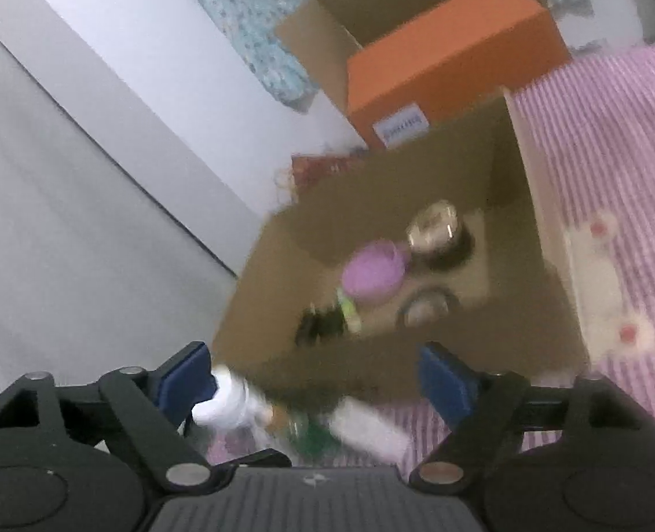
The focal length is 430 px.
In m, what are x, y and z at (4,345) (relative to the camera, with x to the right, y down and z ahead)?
(-0.856, 0.224, 0.905)

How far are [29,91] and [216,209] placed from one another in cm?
74.5

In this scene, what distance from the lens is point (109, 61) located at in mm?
976

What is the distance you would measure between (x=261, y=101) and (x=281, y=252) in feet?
3.71

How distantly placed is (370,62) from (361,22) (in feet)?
0.92

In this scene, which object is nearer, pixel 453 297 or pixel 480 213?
pixel 453 297

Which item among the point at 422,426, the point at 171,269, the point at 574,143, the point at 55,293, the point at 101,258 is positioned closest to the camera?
the point at 422,426

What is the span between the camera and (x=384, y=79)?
748 millimetres

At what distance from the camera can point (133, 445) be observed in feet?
0.21

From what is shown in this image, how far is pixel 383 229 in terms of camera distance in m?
0.49

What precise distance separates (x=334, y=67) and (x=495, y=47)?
34.5cm

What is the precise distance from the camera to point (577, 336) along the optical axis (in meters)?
0.23

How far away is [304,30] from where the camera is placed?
2.561 ft

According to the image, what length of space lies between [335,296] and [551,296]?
33.1 centimetres

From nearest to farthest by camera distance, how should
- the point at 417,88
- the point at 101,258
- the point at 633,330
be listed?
1. the point at 633,330
2. the point at 417,88
3. the point at 101,258

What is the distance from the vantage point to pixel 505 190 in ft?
1.33

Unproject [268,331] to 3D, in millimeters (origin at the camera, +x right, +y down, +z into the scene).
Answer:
(-62, 70, 454)

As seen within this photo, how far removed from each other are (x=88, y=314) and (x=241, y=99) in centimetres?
85.6

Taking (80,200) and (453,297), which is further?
(80,200)

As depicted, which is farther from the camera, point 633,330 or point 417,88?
point 417,88

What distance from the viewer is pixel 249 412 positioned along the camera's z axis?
34.0cm

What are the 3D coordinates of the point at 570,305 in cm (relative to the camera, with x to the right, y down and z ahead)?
(13.5, 2.3, 21.4)

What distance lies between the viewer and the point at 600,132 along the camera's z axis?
0.38 meters
